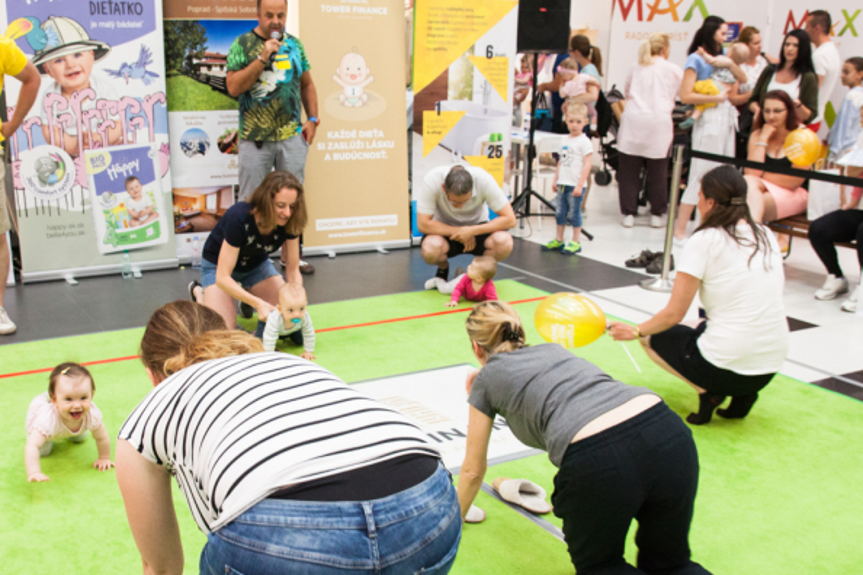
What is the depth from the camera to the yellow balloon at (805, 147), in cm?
593.8
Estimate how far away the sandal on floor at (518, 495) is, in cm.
331.2
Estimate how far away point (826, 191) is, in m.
6.199
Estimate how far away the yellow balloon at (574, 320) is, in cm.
411.9
